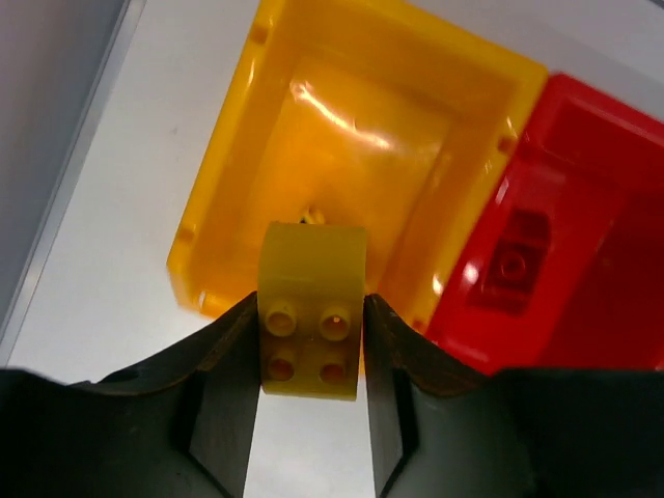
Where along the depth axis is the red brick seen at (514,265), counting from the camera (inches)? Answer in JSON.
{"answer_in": 9.2}
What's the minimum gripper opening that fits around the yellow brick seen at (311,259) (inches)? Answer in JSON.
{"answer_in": 1.2}
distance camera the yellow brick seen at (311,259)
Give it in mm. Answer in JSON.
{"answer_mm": 122}
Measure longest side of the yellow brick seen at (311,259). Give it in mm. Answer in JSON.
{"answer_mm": 55}
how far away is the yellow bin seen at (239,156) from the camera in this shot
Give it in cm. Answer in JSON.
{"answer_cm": 19.1}
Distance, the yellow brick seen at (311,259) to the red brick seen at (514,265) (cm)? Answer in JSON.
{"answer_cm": 15.9}
